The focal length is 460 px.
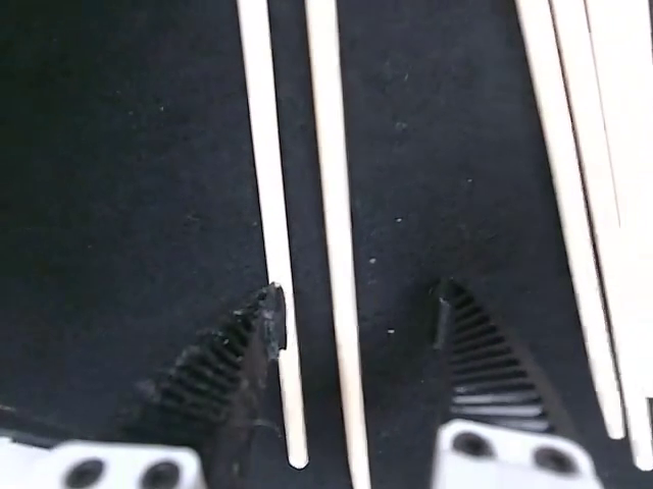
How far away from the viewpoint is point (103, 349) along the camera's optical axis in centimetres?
12.9

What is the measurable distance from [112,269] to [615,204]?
13.2 centimetres

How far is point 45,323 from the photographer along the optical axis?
12.5 cm

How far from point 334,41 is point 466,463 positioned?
0.09m

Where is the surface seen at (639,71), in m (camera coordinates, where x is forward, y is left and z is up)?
(0.109, -0.075, 0.039)

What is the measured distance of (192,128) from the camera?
10.8 centimetres

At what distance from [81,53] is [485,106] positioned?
0.09 m

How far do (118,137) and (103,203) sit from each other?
1.7cm

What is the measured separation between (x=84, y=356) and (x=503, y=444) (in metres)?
0.11

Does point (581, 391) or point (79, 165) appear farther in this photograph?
point (581, 391)

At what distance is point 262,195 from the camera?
0.12 m

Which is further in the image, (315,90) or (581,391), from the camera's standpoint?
(581,391)

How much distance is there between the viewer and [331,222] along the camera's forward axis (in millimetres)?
119

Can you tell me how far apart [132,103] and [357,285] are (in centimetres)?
7.2

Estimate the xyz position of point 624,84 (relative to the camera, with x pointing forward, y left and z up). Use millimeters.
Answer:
(110, -72, 36)

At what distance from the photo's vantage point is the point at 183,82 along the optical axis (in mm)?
104

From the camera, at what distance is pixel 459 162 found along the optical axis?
4.55 inches

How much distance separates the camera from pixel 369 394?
0.14 metres

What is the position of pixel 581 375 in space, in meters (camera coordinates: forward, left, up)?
(0.145, -0.081, -0.043)

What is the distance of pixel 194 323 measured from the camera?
0.13 metres
